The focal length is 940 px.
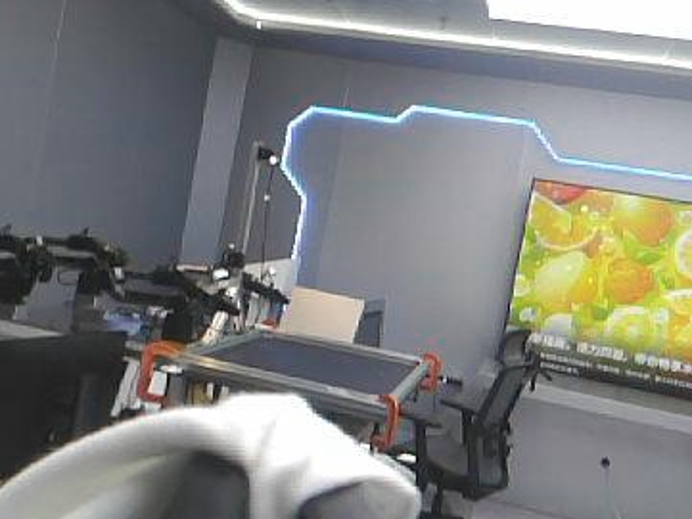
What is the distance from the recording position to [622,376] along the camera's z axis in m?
6.09

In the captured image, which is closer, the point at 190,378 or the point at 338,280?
the point at 190,378

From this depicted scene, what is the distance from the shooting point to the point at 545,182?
646.4cm

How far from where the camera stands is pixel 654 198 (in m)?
6.24

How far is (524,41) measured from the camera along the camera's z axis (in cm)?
635.6

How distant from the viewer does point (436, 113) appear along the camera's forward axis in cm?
683.8

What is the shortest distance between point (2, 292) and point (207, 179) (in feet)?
12.48

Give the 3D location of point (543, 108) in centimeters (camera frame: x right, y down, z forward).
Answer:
(133.2, -103.1, 661.4)

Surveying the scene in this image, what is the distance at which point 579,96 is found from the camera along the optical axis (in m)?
6.57

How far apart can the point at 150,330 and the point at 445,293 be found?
365.5cm

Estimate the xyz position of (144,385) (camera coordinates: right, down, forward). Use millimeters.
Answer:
(-622, 393, 2889)

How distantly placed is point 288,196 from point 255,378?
4.32m

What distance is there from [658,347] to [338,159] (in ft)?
8.31

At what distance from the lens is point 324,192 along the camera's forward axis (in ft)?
22.97

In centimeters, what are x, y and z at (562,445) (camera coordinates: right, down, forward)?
(127.6, 110.5, 579.7)

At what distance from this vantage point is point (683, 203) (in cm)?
618.4

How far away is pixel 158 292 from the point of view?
3206 millimetres

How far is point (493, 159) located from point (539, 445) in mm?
1978

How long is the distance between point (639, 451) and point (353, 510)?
593.3 cm
